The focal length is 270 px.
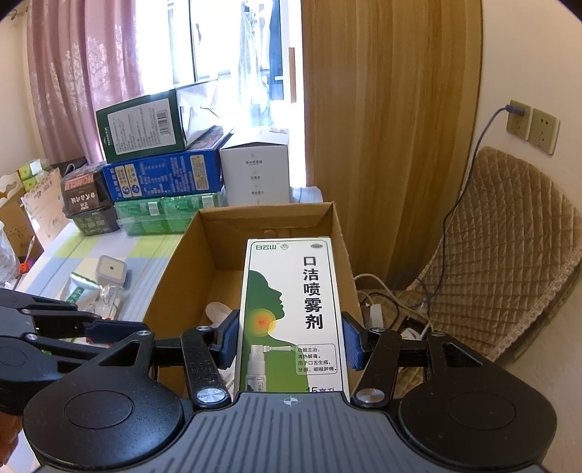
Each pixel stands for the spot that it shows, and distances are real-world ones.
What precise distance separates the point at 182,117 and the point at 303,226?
29.9 cm

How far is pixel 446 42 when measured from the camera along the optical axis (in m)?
0.45

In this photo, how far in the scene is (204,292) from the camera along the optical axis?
1.343 feet

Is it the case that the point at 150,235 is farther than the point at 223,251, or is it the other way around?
the point at 150,235

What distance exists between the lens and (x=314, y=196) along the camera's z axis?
0.66m

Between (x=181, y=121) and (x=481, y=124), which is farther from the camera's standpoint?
(x=481, y=124)

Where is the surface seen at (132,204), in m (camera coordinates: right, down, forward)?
(-0.345, -0.104, 0.525)

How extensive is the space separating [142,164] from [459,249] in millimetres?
800

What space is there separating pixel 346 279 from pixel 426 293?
2.056 ft

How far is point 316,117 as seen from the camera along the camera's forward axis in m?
0.60

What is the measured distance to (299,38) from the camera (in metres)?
0.49

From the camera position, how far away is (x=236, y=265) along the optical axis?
1.524ft

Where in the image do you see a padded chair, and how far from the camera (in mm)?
[509,247], 451 mm

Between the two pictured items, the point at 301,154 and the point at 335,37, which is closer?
the point at 335,37

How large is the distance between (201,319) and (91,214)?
43.6cm

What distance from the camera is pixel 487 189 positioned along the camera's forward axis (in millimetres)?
525

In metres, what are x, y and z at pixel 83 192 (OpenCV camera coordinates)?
(-0.496, -0.143, 0.510)

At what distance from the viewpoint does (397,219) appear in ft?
2.60
